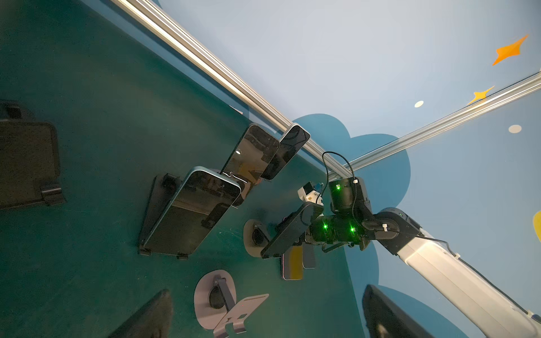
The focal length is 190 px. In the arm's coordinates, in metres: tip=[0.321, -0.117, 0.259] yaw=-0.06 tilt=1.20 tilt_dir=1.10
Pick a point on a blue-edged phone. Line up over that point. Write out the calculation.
Blue-edged phone: pixel (190, 213)
Where the gripper would land: (123, 309)
Offset right in the image ≈ 0.018 m
Offset up in the image ≈ 0.097 m
Image right, in the arm's axes = (cos(yaw), sin(yaw)) = (cos(-0.06), sin(-0.06)) = (0.998, -0.060)
Image up, in the arm's axes = (-sin(yaw), cos(yaw)) = (0.060, 0.998)
Move = offset right × image right + offset up × image up = 0.018 × (0.998, -0.060) + 0.097 × (0.060, 0.998) = (0.024, 0.096) m
New position = tip + move = (0.321, -0.117) + (0.024, 0.096) = (0.345, -0.021) m
Distance to move = √(0.024² + 0.096²) = 0.099 m
Lined up before the move (within 0.02 m)? 0.099 ≥ 0.02, so no
